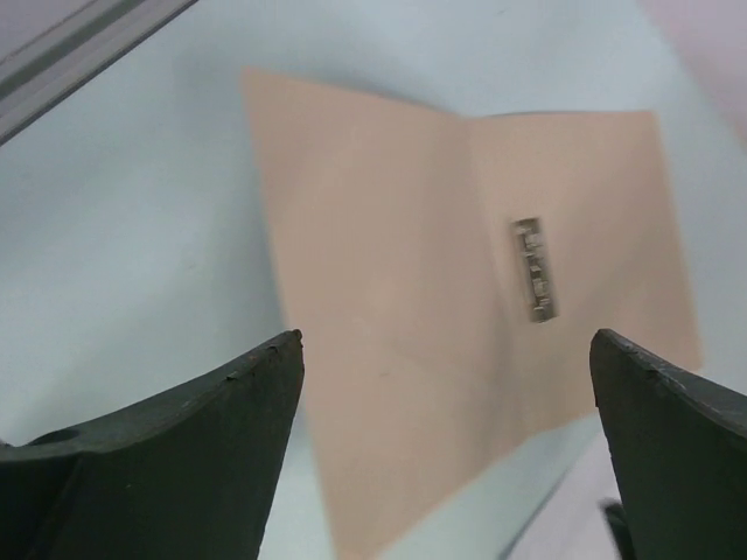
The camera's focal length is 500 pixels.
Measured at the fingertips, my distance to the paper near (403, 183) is 30.7 cm.
